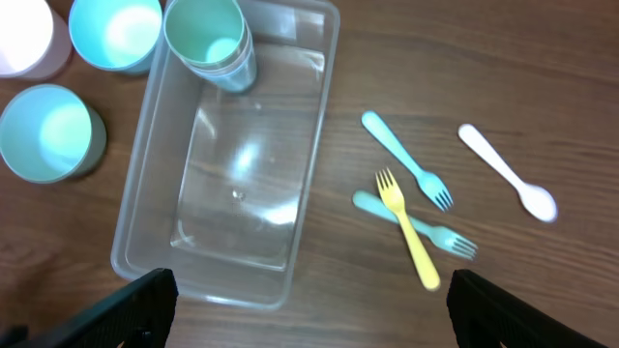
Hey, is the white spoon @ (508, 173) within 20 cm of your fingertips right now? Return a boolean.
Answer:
false
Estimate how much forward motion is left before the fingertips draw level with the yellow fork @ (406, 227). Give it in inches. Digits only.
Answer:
9.8
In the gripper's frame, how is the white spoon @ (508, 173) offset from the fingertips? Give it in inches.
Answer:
right: 9.8; down: 3.6; forward: 11.1
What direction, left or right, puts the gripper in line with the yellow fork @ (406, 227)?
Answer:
right
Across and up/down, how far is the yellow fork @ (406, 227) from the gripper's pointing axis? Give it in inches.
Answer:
right: 4.7; down: 5.8
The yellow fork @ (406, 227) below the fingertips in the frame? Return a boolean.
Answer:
false
